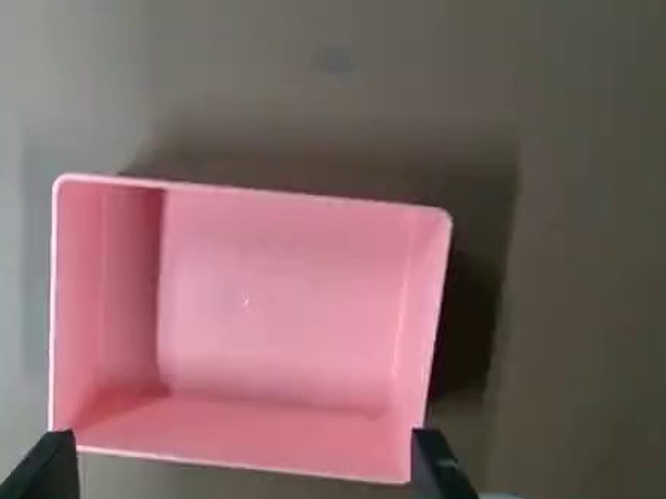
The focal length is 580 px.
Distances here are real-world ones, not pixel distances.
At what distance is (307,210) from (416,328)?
0.150m

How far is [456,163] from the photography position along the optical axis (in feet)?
1.825

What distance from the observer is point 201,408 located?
0.566m

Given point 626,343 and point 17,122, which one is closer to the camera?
point 17,122

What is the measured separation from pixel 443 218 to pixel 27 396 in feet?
1.515

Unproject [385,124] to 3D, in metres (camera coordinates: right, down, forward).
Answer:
(0.048, -0.118, 0.546)

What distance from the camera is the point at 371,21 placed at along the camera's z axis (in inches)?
20.76

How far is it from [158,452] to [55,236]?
0.672 feet

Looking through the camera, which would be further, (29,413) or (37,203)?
(29,413)

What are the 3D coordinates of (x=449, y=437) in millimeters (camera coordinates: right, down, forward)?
(118, 193, 611)

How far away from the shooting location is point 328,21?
525mm

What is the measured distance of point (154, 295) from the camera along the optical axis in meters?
0.565

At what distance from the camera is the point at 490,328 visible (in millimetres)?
590

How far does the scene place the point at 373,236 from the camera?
1.850ft

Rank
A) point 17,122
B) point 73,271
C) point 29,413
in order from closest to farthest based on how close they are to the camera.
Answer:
point 73,271 → point 17,122 → point 29,413

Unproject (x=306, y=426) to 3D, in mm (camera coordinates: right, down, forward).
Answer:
(-27, 171, 563)

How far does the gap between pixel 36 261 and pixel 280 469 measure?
1.033ft

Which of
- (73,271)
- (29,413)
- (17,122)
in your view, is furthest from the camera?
(29,413)

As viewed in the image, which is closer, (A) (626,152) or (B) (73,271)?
(B) (73,271)

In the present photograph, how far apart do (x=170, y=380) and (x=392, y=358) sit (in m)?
0.227

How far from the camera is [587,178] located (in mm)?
565

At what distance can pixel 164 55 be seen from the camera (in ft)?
1.720

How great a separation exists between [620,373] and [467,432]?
16.3 cm
